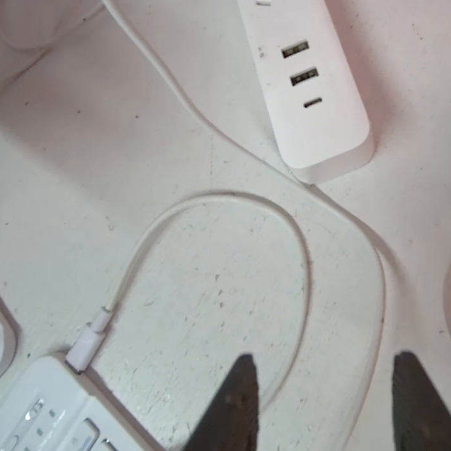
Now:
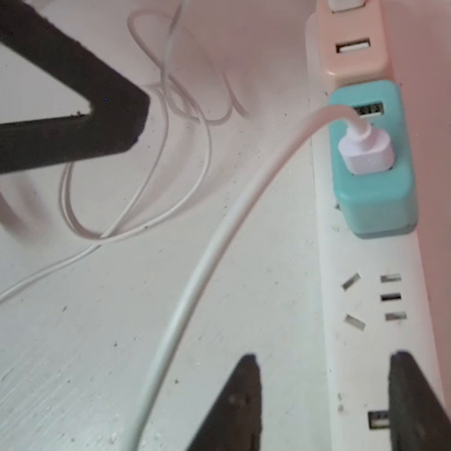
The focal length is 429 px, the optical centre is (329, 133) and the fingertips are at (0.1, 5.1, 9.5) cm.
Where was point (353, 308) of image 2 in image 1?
out of view
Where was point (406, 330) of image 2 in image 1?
out of view
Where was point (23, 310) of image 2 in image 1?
out of view
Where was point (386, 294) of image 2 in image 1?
out of view
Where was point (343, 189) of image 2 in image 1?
out of view
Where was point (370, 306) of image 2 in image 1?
out of view
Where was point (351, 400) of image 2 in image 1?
[270, 49]
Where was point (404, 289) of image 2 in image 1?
out of view
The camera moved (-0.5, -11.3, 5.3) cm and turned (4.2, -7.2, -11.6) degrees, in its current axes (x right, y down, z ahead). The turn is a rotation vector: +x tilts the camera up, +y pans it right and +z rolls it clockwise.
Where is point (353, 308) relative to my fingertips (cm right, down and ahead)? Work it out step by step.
Match in image 1: out of view, so can't triangulate
Estimated depth ≈ 16.5 cm
Right of the camera ≈ 0.9 cm
Down from the camera ≈ 6.3 cm
From the fingertips = (right, down, depth) − fingertips = (0.9, 6.3, 16.5) − (0.1, 5.1, 9.5) = (0.8, 1.2, 7.0) cm
Between the fingers? no
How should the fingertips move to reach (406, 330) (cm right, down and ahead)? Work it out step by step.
Match in image 1: out of view, so can't triangulate
Estimated depth ≈ 15.8 cm
Right of the camera ≈ 2.9 cm
Down from the camera ≈ 6.8 cm
From the fingertips = (right, down, depth) − fingertips = (2.9, 6.8, 15.8) − (0.1, 5.1, 9.5) = (2.8, 1.7, 6.3) cm
Between the fingers? no
